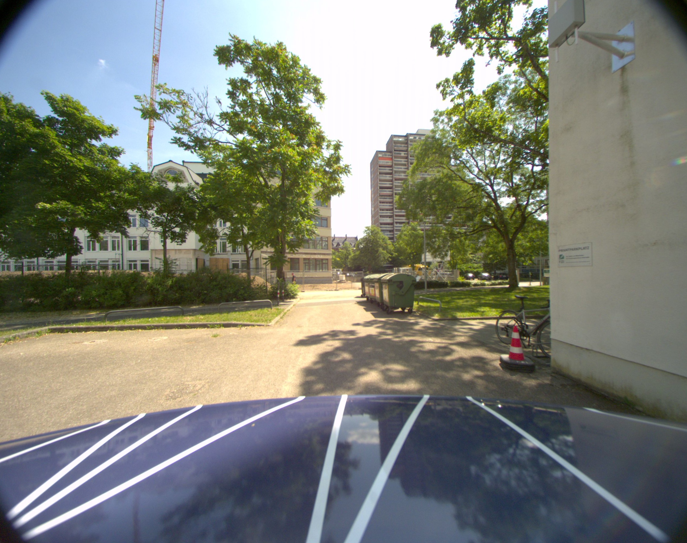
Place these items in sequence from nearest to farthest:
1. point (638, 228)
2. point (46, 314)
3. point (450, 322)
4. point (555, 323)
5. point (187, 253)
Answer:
point (638, 228), point (555, 323), point (450, 322), point (46, 314), point (187, 253)

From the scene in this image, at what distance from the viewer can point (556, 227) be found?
324cm

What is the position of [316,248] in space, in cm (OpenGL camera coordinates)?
(-505, 418, -4501)

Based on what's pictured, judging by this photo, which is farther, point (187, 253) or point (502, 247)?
point (187, 253)

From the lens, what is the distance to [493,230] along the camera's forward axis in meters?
19.0

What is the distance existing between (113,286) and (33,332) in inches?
162

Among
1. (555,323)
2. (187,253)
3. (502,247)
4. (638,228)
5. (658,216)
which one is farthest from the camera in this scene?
(187,253)

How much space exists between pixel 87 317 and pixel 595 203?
15189 mm

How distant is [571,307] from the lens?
10.1 feet

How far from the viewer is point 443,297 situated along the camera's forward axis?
13.7 meters

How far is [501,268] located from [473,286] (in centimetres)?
3558

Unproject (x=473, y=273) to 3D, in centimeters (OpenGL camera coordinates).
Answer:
(3106, -43, -5746)

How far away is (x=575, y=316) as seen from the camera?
9.92ft

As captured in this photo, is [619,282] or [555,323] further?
[555,323]

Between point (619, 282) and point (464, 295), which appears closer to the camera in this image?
point (619, 282)

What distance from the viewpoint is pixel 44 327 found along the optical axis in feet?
26.1

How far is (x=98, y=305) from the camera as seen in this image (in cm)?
1075

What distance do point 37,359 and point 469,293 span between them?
728 inches

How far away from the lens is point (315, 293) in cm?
2215

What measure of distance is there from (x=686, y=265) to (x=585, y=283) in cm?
82

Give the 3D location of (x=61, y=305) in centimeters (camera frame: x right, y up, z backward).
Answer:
(-1234, -149, -1065)

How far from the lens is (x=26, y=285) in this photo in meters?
10.2

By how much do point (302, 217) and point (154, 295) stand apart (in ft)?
26.6
